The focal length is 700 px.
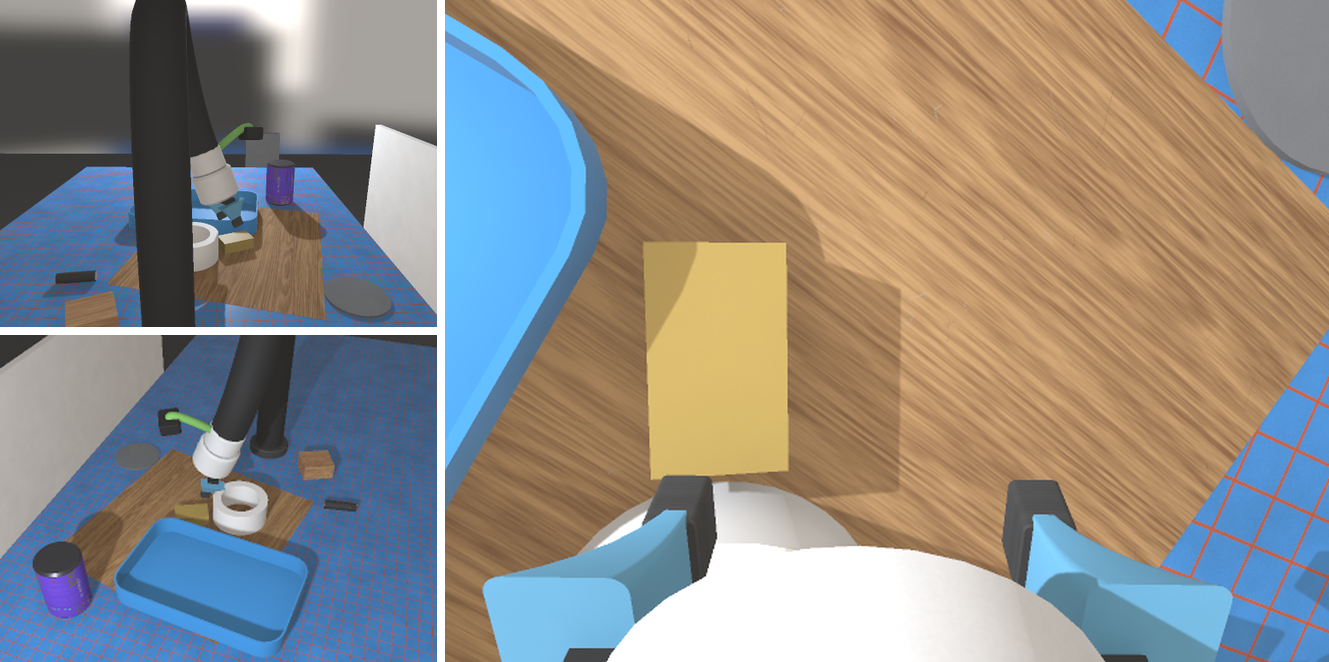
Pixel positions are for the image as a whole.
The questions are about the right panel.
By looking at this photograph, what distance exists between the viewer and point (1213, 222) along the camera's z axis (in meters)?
0.25

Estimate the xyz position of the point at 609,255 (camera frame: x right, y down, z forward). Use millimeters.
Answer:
(-82, -22, 204)

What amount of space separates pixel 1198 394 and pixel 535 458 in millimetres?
225

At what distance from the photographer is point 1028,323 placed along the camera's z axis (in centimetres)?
24.0

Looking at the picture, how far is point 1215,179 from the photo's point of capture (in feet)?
0.82

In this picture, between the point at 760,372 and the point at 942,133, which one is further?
the point at 942,133

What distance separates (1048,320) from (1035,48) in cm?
8.9

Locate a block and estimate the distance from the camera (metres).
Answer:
[716,358], 0.193 metres

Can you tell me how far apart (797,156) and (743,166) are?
0.055 feet

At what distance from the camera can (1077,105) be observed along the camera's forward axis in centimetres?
23.5

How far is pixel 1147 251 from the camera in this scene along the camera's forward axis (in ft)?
0.81

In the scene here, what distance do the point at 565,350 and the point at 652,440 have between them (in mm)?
41

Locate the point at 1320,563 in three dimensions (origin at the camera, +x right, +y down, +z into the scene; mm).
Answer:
(171, 92, 283)

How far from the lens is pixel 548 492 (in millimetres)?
207

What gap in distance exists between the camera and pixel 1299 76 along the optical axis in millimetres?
250

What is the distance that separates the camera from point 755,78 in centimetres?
20.8
